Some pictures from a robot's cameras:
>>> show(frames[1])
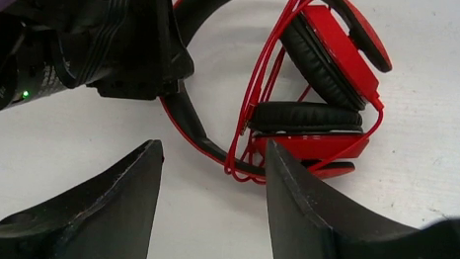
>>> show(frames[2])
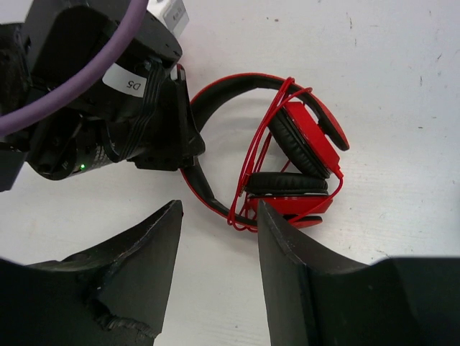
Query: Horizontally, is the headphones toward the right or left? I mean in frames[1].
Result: right
